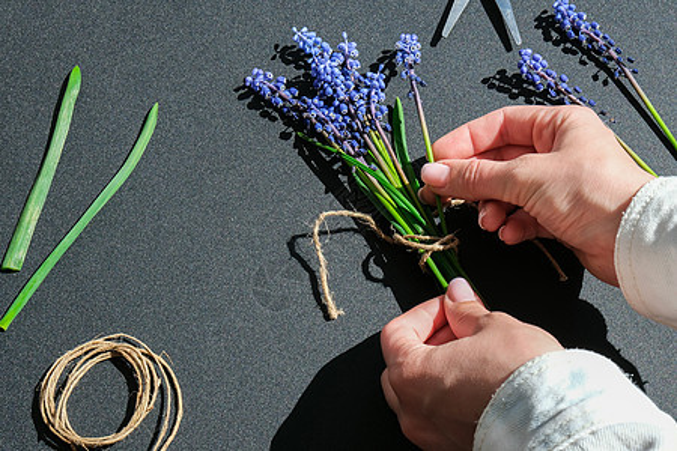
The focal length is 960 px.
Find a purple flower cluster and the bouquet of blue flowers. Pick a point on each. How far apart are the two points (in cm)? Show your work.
Purple flower cluster: at (333, 93), depth ~ 47.1 cm
Bouquet of blue flowers: at (366, 139), depth ~ 46.8 cm
Difference in the image plane ~ 2.8 cm
Depth difference = 47.1 - 46.8 = 0.3 cm
Straight-line distance = sqrt(difference in the image plane**2 + depth difference**2) = sqrt(2.8**2 + 0.3**2) = 2.8 cm
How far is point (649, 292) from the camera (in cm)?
41.4
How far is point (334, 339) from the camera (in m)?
0.458
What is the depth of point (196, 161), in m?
0.474
